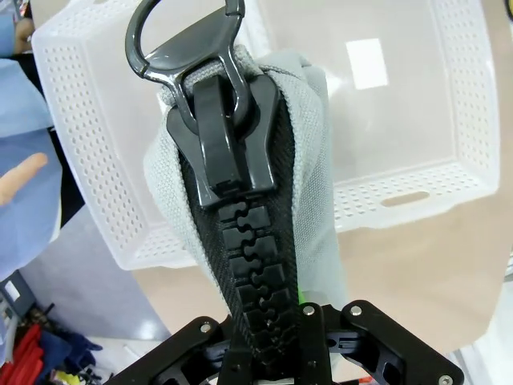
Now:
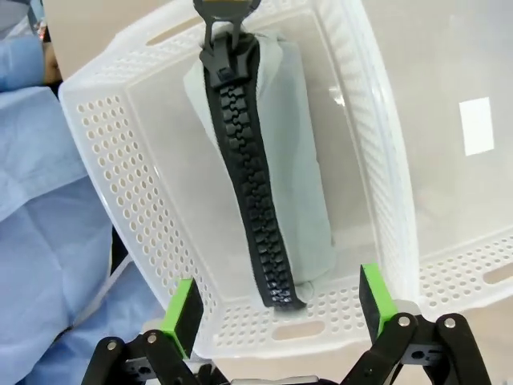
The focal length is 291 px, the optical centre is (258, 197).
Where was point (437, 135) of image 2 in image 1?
[326, 70]
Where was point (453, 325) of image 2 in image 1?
on the gripper
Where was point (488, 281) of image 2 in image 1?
[387, 204]
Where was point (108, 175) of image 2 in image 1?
[59, 100]
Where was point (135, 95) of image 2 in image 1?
[88, 46]
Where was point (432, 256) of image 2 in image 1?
[334, 184]
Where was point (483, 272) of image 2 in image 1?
[383, 196]
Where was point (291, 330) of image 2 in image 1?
hidden
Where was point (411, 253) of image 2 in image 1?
hidden
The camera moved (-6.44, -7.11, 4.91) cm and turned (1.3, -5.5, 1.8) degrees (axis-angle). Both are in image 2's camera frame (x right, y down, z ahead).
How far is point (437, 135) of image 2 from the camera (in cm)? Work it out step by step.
Same point in image 1: (326, 70)
Lens distortion: too large to triangulate
Depth by eye ≈ 21.7 cm
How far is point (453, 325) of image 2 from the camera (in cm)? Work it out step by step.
Same point in image 1: it moves with the camera, so can't triangulate
Depth by eye ≈ 8.2 cm
